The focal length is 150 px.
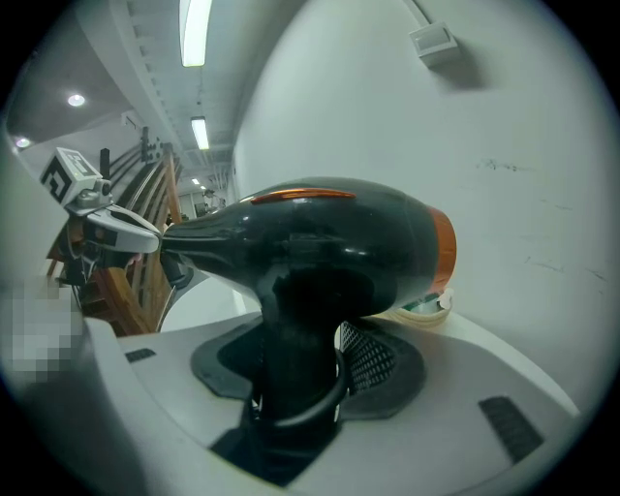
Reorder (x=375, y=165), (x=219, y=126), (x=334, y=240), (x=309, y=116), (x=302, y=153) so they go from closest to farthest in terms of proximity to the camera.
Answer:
(x=334, y=240) → (x=375, y=165) → (x=309, y=116) → (x=302, y=153) → (x=219, y=126)

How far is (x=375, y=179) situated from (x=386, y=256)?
372mm

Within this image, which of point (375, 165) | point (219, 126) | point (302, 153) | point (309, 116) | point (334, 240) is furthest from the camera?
point (219, 126)

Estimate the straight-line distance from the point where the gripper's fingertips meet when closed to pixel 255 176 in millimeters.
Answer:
1717

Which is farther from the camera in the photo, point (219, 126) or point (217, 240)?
point (219, 126)

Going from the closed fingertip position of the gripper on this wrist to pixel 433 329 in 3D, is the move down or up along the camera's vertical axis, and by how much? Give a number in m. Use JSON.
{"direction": "down", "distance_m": 0.095}

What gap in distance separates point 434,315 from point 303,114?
32.32 inches

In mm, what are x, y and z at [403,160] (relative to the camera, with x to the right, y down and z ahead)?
(214, -196, 278)

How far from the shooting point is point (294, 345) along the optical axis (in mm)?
70

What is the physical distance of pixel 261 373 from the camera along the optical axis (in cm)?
7.3

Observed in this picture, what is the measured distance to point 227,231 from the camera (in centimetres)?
6.7

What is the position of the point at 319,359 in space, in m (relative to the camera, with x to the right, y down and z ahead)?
(0.005, 0.066, 0.071)

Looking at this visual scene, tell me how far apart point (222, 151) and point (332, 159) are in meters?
4.15

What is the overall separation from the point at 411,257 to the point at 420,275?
0.60 inches

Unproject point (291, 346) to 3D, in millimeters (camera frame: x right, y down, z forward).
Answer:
(-11, 55, 70)

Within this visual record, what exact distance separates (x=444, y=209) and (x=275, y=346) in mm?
357

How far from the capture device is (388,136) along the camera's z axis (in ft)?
0.94

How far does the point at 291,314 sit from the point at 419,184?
356 mm

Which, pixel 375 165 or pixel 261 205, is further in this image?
pixel 375 165

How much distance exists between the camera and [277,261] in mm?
66

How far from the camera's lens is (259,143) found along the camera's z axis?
1.17m

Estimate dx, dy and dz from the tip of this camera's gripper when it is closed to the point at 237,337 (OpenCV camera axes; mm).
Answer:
(-27, -10, -50)

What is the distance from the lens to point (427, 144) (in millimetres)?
220

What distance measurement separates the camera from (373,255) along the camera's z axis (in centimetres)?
6.2

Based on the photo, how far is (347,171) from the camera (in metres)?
0.43

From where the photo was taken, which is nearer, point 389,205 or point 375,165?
point 389,205

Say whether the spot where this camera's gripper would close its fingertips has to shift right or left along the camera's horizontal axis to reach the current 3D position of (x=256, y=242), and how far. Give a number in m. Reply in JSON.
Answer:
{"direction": "left", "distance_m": 0.018}
